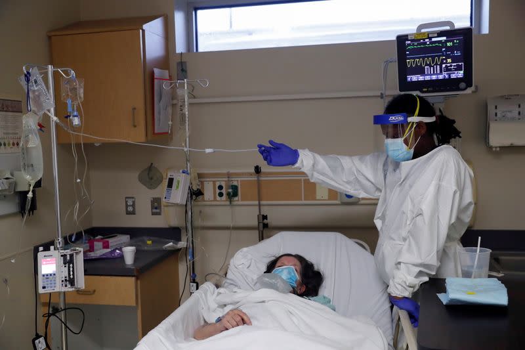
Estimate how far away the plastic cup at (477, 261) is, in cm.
172.0
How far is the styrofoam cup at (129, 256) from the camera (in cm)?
263.1
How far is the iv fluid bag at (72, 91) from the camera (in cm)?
225.0
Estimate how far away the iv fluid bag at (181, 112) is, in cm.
282.4
